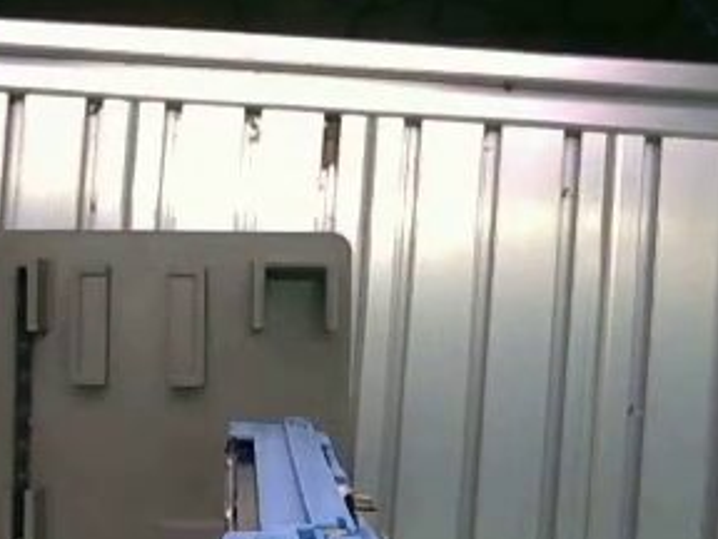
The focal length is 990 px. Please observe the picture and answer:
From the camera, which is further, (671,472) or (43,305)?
(671,472)

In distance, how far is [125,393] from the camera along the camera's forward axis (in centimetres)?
47.2

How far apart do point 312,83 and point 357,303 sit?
0.370 feet

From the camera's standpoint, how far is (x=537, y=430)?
50.1 cm

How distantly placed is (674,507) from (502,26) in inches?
38.40

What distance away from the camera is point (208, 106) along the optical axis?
1.623 feet

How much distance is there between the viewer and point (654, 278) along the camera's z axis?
0.51m

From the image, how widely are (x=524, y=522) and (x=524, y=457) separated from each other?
1.26 inches

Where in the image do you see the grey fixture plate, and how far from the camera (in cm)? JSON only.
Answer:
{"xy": [133, 452], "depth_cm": 47.2}

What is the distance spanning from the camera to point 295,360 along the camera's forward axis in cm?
48.2

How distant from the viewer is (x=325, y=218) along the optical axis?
50.0cm

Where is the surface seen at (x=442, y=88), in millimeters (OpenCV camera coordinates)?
(41, -91, 509)

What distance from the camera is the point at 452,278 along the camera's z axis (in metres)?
0.50

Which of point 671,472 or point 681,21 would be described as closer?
point 671,472

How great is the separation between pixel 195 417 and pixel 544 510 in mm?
179

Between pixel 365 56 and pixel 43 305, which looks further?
pixel 365 56

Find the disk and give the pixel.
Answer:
[307, 515]

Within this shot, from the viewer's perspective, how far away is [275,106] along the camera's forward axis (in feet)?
1.64

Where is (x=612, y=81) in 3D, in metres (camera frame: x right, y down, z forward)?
(0.124, -0.093, 0.511)
